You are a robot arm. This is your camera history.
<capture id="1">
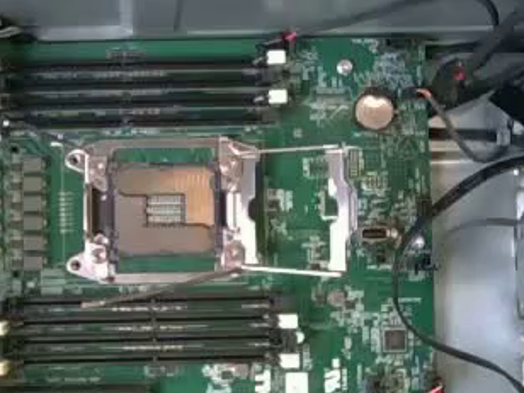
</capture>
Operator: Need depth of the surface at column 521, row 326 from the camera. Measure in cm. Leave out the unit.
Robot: 39.6
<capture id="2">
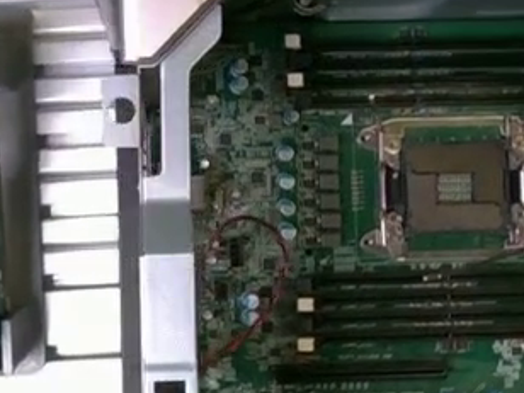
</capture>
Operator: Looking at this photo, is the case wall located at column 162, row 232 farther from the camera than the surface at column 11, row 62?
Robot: nope
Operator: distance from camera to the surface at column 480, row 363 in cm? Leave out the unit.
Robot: 38.2
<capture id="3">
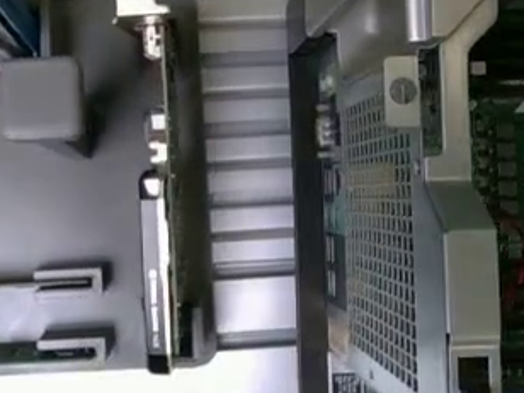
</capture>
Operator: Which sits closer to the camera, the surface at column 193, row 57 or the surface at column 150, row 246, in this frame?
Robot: surface at column 150, row 246
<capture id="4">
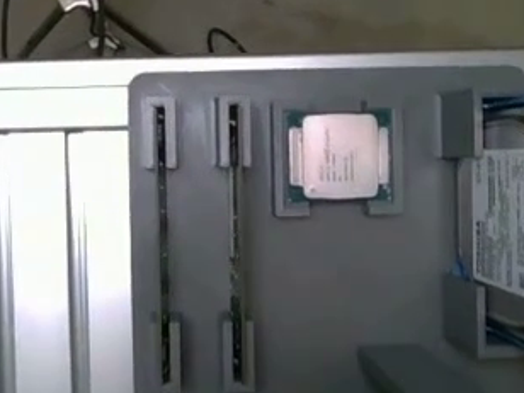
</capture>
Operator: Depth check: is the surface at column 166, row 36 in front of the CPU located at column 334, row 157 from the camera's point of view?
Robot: nope
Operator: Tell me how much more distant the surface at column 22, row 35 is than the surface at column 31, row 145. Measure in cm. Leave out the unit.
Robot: 80.4
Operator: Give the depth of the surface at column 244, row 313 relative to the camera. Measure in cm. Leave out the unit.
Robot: 34.0
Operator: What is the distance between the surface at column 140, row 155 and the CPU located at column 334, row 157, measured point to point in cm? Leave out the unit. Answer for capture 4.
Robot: 9.7
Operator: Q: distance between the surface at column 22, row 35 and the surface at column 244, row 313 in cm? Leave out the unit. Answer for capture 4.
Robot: 97.0
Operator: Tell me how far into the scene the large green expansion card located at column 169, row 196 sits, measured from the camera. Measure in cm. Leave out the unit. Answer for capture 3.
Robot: 29.2
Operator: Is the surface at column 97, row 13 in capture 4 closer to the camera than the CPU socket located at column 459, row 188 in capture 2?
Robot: nope
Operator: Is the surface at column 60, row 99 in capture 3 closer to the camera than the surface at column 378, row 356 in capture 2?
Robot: yep
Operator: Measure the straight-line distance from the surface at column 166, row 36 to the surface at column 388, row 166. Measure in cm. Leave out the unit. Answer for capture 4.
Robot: 92.3
